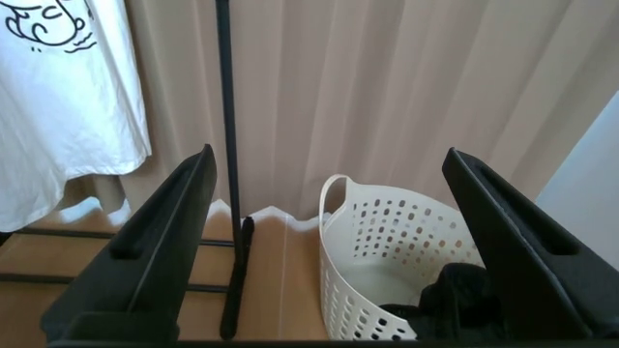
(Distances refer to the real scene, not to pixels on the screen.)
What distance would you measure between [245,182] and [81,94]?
51.1cm

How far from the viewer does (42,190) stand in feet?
2.21

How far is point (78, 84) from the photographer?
644mm

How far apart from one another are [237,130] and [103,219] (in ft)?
2.05

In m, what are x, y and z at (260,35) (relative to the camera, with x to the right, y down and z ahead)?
(-0.119, -0.347, 0.776)

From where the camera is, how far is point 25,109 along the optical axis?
630 millimetres

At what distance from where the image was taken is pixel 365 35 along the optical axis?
778 millimetres

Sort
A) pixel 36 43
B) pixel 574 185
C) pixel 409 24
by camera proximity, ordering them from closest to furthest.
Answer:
pixel 36 43, pixel 409 24, pixel 574 185

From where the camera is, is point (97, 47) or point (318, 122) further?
point (318, 122)

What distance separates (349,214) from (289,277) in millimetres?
308

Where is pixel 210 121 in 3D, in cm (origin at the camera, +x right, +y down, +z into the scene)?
(-30.4, -16.5, 96.9)

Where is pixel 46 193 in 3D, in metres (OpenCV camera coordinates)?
(-0.586, 0.043, 0.690)

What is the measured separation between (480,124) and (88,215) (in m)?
1.35

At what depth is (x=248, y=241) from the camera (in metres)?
1.06

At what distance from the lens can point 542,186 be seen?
106.3 centimetres

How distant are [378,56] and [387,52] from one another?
23mm

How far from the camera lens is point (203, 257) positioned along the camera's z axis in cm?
100.9

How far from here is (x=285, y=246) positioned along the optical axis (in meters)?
1.09

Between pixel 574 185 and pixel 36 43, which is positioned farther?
pixel 574 185

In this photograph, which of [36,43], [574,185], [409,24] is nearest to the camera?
[36,43]

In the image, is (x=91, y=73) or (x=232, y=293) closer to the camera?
(x=91, y=73)

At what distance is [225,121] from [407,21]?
0.49 m

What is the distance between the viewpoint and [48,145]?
69.5 cm
